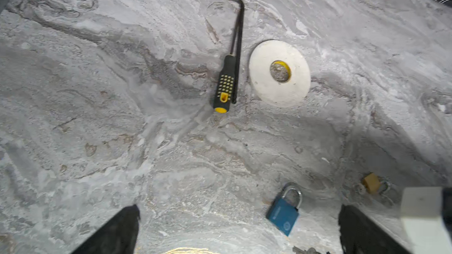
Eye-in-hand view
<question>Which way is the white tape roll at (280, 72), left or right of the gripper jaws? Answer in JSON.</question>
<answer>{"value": "right"}</answer>
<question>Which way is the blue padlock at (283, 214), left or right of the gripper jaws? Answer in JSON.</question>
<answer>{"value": "right"}</answer>
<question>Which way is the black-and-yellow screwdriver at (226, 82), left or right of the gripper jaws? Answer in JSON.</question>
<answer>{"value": "left"}</answer>
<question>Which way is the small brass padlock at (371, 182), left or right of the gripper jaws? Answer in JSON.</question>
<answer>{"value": "right"}</answer>
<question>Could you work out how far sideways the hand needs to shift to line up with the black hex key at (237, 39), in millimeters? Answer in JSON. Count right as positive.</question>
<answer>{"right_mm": -2}</answer>
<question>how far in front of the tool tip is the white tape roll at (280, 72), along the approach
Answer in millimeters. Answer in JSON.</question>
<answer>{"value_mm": 302}</answer>
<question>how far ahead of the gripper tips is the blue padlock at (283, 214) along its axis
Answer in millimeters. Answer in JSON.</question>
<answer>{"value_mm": 136}</answer>
